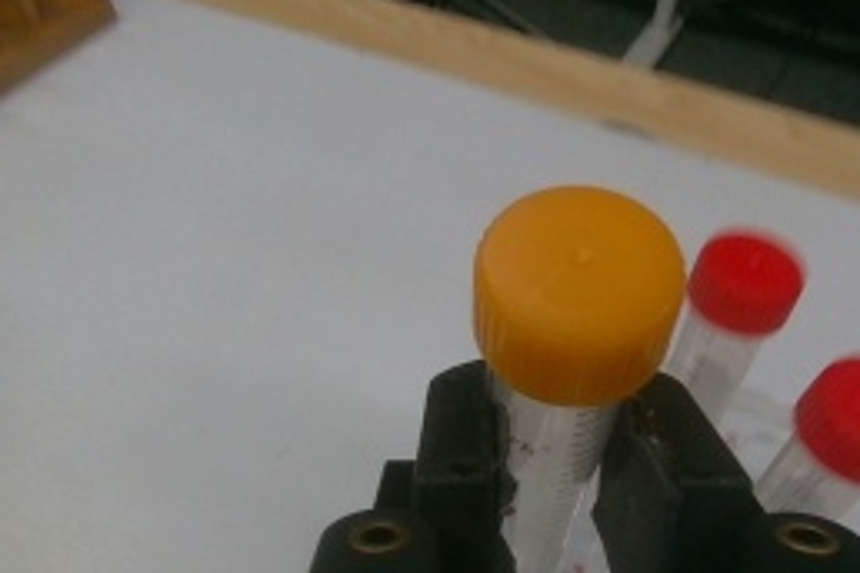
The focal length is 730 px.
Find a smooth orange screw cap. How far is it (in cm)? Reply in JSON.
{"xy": [581, 268], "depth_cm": 6.3}
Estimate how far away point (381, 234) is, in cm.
32.3
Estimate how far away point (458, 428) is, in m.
0.084
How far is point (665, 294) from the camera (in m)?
0.062
